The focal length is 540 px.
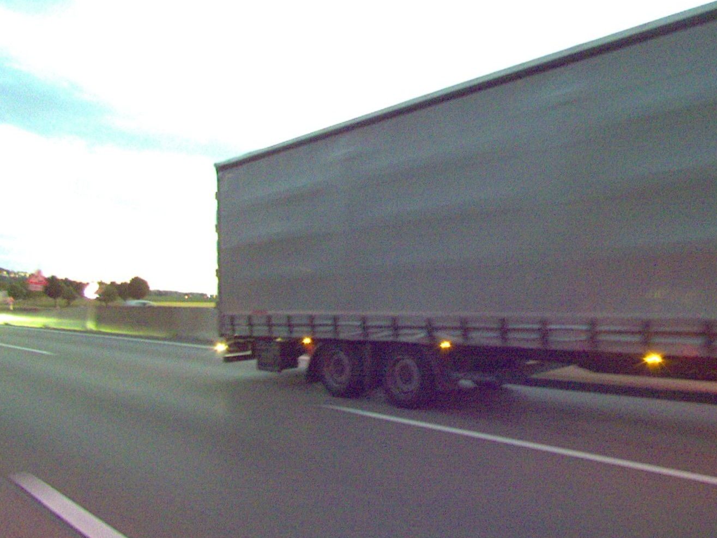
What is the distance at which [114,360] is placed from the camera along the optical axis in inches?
549

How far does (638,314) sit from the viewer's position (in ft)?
16.2

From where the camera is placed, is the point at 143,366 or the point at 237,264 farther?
the point at 143,366

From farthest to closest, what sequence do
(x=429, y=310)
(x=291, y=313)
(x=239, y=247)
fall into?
(x=239, y=247)
(x=291, y=313)
(x=429, y=310)

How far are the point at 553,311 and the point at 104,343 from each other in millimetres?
18110

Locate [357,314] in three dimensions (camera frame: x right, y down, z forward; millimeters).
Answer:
(5, 619, 7655)

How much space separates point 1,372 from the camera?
11966 mm

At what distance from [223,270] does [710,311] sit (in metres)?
7.88

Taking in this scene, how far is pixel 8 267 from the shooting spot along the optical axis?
37.8 m

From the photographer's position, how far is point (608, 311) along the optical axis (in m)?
5.18

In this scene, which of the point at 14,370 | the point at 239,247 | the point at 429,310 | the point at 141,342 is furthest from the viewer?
the point at 141,342

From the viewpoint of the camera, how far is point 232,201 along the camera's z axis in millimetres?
9968

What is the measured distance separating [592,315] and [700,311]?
3.19 feet

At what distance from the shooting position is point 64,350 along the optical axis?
685 inches

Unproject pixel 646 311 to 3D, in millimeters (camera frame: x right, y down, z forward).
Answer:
(2719, 384, 4916)

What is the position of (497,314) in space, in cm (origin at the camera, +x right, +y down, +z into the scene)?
(159, 50, 606)

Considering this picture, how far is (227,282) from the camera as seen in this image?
10.0 meters

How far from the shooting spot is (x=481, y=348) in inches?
248

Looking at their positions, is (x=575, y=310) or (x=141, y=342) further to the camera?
(x=141, y=342)

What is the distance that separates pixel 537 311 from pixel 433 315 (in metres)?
1.39

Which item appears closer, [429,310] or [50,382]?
[429,310]

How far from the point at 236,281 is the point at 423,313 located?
13.8ft

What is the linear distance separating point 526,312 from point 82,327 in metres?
26.2
